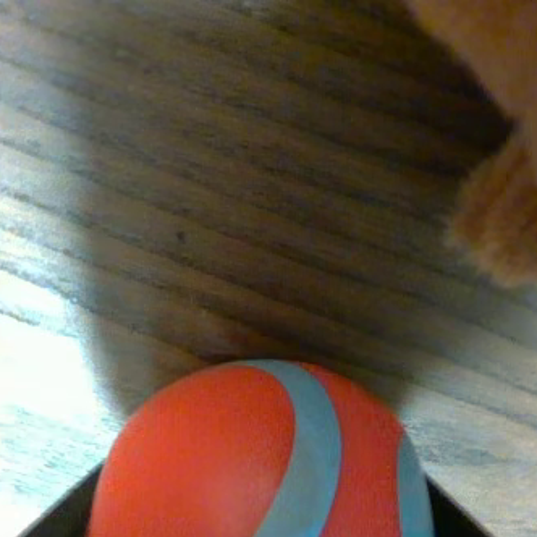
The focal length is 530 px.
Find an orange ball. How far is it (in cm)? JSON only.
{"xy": [264, 487], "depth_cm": 6.2}
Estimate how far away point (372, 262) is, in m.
0.090
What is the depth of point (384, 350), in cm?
9.7
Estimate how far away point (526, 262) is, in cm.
6.9
